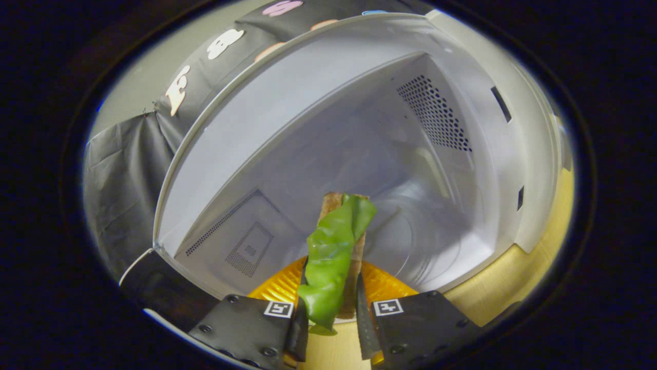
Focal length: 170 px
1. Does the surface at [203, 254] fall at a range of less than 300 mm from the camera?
yes
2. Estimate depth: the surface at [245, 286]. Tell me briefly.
The depth is 163 mm.
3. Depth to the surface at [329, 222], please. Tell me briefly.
It's about 106 mm away.
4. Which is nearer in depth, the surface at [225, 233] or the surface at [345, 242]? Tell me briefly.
The surface at [345, 242] sits closer.
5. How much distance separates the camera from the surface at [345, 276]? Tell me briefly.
86 mm.
